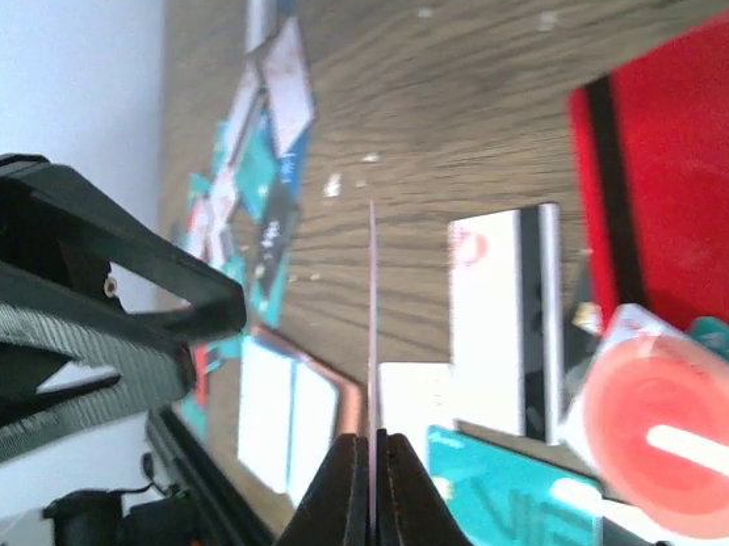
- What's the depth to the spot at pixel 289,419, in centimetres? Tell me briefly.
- The range from the camera to the spot at pixel 289,419 is 34.3 cm.
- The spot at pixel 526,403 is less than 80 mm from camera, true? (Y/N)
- N
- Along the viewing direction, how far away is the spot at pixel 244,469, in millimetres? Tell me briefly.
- The spot at pixel 244,469 appears at a camera distance of 435 mm.
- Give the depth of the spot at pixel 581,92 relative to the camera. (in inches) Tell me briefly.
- The z-distance from the camera to the spot at pixel 581,92 is 6.8 in.
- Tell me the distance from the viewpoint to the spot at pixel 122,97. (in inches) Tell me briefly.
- Along the camera's viewing axis, the spot at pixel 122,97 is 29.3 in out.
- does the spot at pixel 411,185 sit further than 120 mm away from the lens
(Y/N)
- Y
